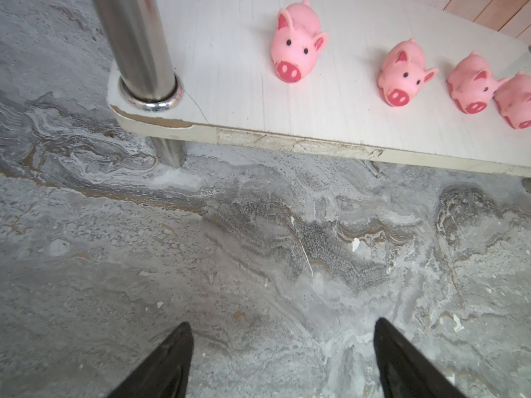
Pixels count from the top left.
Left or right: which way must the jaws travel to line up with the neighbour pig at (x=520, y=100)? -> Right
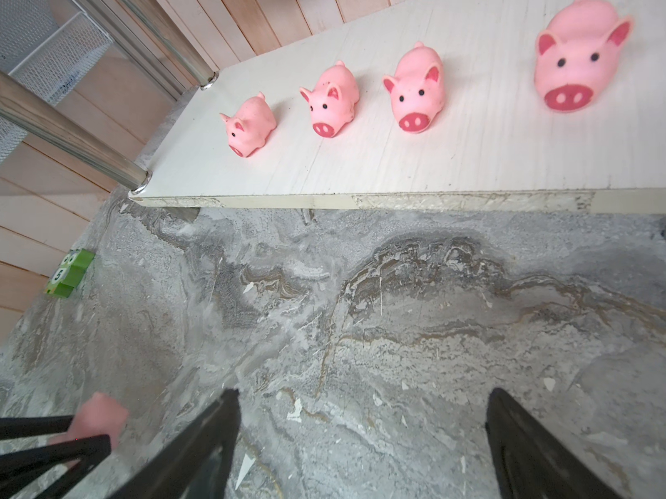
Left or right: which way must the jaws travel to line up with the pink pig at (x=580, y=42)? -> Right
